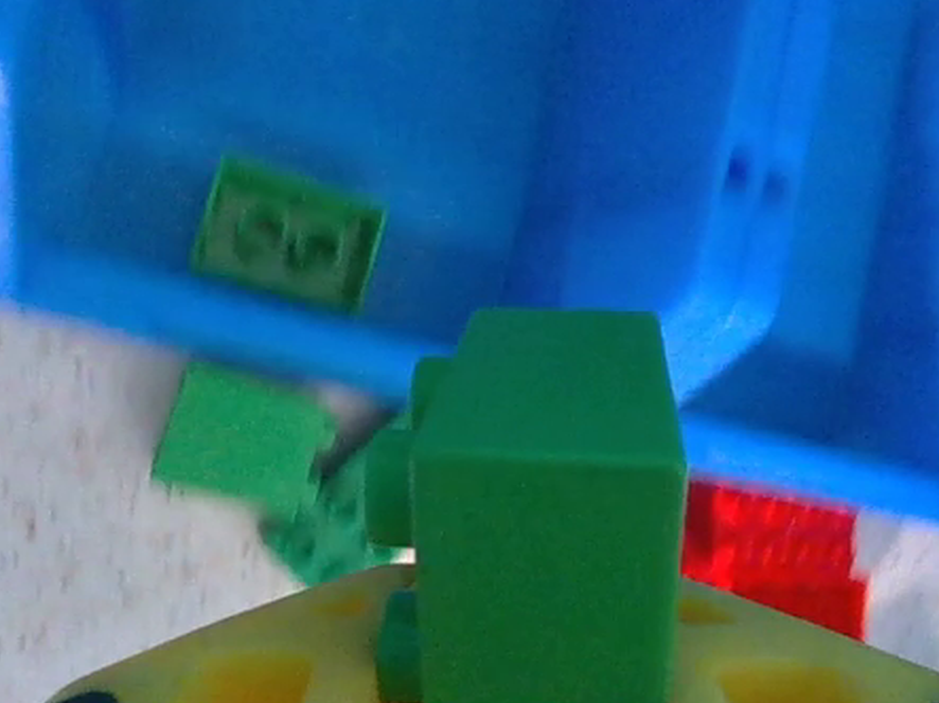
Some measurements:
### From the green brick at (242, 437), in which camera directions and by how much does the blue tray at (812, 83) lie? Left/right, up/down, forward/back please. Measure in cm.
right: 14.0 cm, up: 8.5 cm and back: 2.9 cm

### Determine if the blue tray at (812, 83) sits right or left of the green lego at (280, 236) in the picture.
right

### Is the green brick at (242, 437) too wide to fit between gripper fingers that open to 2.4 cm? (Y/N)
Y

### In the camera image, is the green brick at (242, 437) up or down from the green lego at (280, 236)?
down

